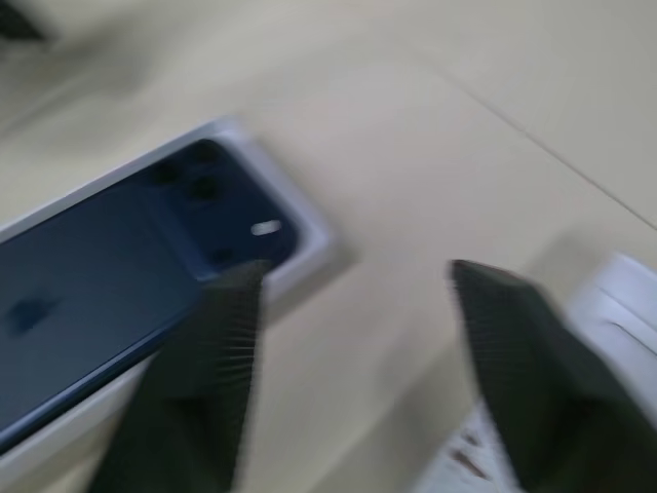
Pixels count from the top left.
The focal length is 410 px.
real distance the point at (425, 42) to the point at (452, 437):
22.0 cm
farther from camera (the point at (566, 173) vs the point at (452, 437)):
The point at (566, 173)
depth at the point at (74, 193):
19.5 cm
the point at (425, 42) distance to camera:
24.7 cm
